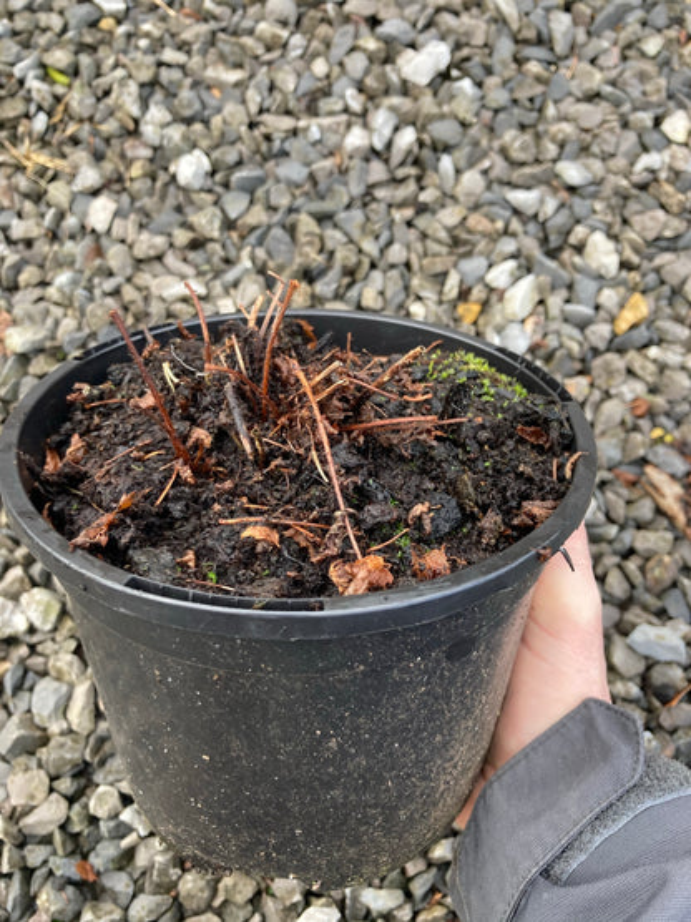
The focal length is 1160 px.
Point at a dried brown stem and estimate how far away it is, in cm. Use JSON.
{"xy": [328, 454], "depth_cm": 36.5}
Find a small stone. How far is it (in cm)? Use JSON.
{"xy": [82, 708], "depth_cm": 51.6}
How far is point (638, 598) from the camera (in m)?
0.576
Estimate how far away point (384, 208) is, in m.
0.646
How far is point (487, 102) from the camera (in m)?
0.656
